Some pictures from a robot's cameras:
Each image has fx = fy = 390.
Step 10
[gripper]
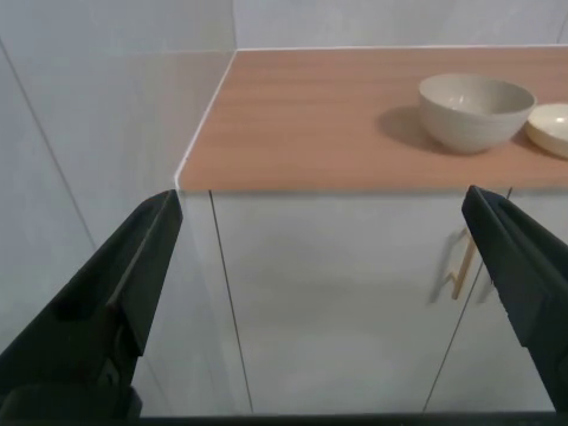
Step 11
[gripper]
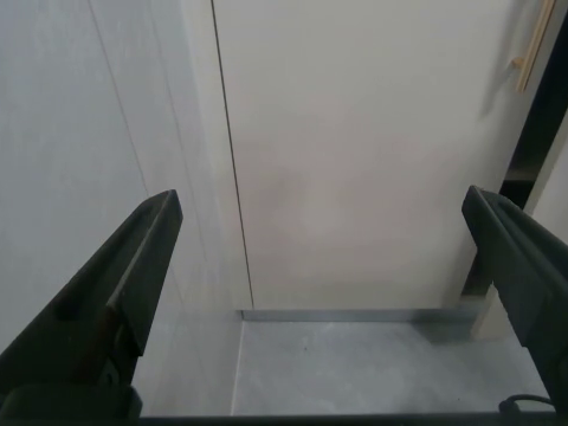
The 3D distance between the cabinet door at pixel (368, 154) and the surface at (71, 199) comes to 384 millimeters.
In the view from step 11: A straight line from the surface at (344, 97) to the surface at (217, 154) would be 183 millimeters long.
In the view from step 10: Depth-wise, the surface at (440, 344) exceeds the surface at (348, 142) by 141 millimeters.
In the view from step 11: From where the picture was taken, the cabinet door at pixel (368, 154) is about 517 millimeters away.
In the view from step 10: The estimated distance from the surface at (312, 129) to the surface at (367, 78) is 279 millimeters.
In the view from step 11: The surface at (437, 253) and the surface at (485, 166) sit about 173 millimeters from each other.
